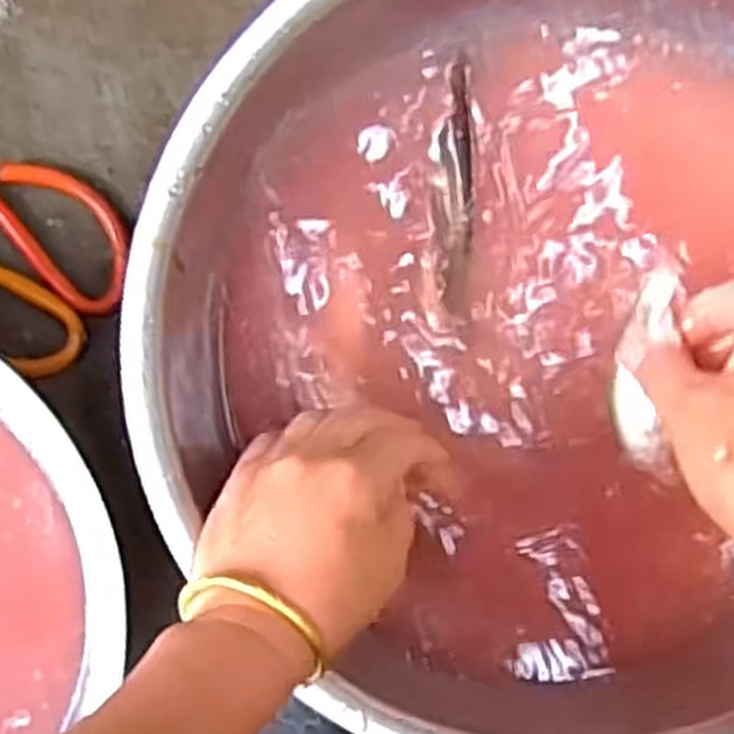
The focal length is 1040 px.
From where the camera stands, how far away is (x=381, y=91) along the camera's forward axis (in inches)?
20.67

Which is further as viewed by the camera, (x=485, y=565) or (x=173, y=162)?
(x=485, y=565)

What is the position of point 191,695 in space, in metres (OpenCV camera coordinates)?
(-0.061, 0.114, 0.348)

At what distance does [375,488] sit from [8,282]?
0.250 metres

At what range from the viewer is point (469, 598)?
0.516m

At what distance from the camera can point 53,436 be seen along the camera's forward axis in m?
0.458

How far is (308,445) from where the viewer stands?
45.1 centimetres

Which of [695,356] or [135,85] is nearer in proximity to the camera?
[695,356]

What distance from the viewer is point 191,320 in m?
0.489

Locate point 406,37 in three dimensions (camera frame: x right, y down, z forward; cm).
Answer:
(1.7, -15.4, 51.9)

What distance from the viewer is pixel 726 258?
0.547m

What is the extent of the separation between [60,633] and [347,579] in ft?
0.580

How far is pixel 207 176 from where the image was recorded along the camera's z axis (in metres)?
0.481

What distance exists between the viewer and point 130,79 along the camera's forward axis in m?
0.566

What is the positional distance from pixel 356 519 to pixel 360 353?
0.131 meters

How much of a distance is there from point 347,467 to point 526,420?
14.4 centimetres

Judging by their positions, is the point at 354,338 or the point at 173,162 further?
the point at 354,338

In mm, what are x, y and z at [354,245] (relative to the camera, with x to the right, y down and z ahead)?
(-7, -59, 531)

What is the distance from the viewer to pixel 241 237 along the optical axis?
51.6 cm

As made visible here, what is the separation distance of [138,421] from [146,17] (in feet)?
0.788

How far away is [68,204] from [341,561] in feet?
0.876
